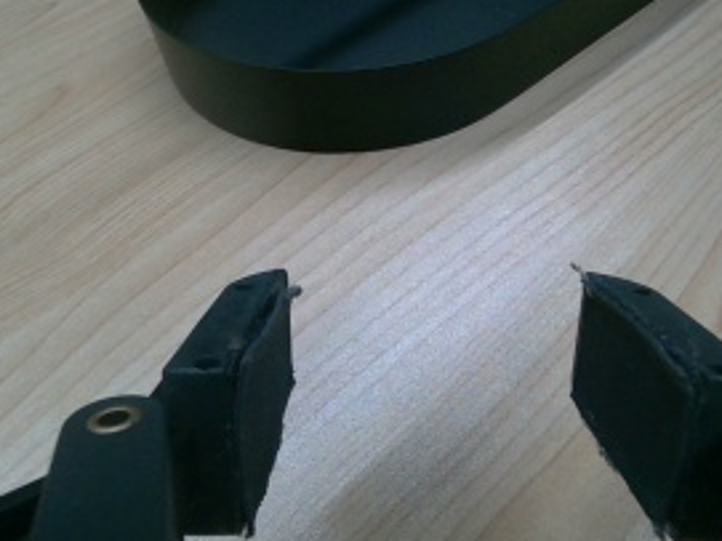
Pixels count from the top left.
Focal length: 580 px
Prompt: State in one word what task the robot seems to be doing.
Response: Grasping

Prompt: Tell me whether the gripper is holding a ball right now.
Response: No, there is nothing between the gripper's fingers.

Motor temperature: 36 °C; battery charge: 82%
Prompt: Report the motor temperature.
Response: The motor temperature is 36 °C.

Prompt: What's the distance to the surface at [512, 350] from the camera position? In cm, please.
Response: 14.2cm

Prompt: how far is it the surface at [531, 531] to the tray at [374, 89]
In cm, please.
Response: 12.3cm

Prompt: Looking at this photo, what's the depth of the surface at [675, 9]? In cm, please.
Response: 21.9cm

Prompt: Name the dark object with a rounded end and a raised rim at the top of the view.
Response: A dark tray

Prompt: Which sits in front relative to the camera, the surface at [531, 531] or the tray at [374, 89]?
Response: the surface at [531, 531]

